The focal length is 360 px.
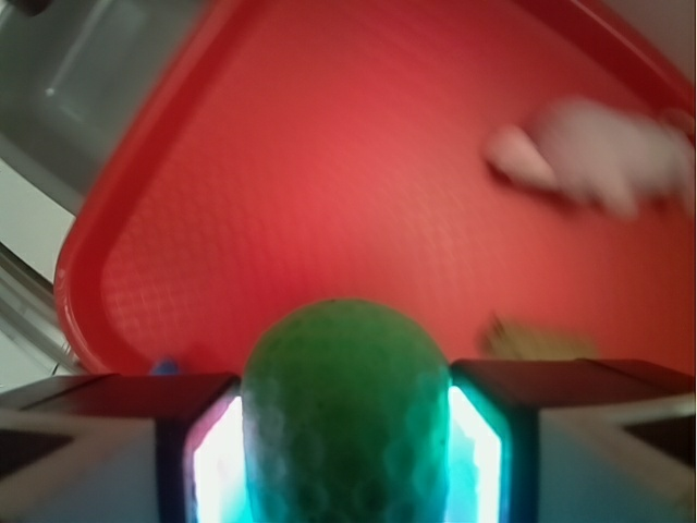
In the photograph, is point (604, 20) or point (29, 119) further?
point (29, 119)

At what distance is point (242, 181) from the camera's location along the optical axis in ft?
0.617

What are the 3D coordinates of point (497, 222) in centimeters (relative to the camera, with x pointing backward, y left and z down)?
(-18.3, -8.5, -2.3)

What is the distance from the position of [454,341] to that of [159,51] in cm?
25.9

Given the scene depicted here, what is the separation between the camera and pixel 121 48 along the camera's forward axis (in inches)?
9.15

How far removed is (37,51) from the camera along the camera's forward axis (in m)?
0.224

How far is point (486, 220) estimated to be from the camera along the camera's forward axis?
0.183 m

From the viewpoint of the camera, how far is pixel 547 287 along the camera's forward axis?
184mm

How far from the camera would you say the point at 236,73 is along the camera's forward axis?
0.185 m

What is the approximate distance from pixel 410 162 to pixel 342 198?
0.128 feet

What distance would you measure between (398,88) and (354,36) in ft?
0.116

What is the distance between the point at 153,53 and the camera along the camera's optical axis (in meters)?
0.229

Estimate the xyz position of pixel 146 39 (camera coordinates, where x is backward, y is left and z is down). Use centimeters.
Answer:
(-22.9, 12.5, -15.3)

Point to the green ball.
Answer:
(345, 409)

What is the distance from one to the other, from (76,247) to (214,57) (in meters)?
0.124

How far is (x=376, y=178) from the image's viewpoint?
0.184 meters
